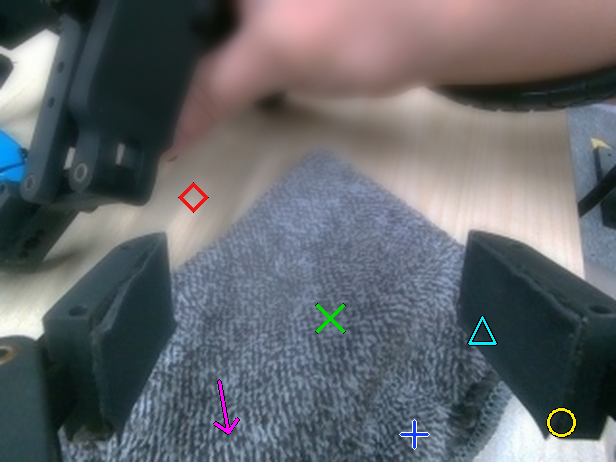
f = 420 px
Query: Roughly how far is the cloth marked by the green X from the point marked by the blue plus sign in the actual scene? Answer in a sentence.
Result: Taking depth into account, the cloth marked by the green X and the point marked by the blue plus sign are 3.8 cm apart.
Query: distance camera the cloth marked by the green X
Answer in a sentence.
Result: Looking through the camera, the cloth marked by the green X is about 12.7 cm away.
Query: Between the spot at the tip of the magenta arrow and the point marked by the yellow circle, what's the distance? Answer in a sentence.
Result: The 3D distance between the spot at the tip of the magenta arrow and the point marked by the yellow circle comes to 7.3 cm.
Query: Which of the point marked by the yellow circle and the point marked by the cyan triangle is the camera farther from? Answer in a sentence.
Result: Comparing how far the point marked by the yellow circle and the point marked by the cyan triangle are from the camera, the farther is the point marked by the cyan triangle.
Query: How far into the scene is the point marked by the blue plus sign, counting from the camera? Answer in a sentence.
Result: From the lens, the point marked by the blue plus sign is about 11.6 cm away.
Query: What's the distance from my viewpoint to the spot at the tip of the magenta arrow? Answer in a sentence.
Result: Relative to the camera, the spot at the tip of the magenta arrow sits at a depth of 10.5 cm.
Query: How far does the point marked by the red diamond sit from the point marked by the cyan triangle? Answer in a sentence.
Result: In the real scene, the point marked by the cyan triangle and the point marked by the red diamond are separated by 12.4 cm, point to point.
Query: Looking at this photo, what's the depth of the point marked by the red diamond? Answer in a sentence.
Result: The distance between the lens and the point marked by the red diamond is 17.4 cm.
